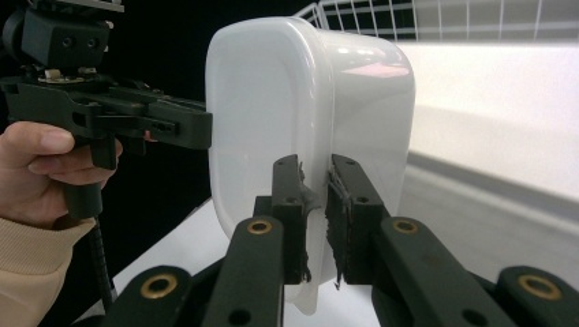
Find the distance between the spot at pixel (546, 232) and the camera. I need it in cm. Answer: 30.5 centimeters.
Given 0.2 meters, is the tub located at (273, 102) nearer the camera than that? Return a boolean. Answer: True
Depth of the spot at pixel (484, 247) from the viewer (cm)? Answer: 31.7 centimeters.
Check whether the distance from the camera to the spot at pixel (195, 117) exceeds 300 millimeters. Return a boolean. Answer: False
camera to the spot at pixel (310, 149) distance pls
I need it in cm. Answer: 12.0 centimeters.
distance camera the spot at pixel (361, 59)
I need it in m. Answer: 0.151 meters.
